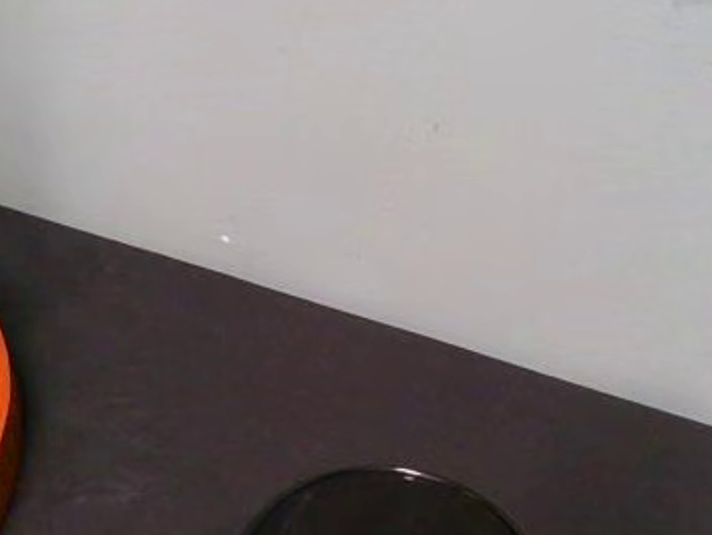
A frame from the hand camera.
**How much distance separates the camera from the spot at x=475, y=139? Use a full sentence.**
The distance between the lens and the spot at x=475, y=139 is 12.4 inches.

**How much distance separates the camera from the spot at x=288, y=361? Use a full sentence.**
The distance between the lens and the spot at x=288, y=361 is 13.2 inches.

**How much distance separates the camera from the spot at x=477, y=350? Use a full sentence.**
The distance between the lens and the spot at x=477, y=350 is 13.9 inches.

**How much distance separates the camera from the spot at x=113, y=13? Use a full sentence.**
The distance between the lens and the spot at x=113, y=13 is 14.6 inches.

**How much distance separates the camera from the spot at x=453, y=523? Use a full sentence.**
The distance between the lens and the spot at x=453, y=523 is 7.4 inches.

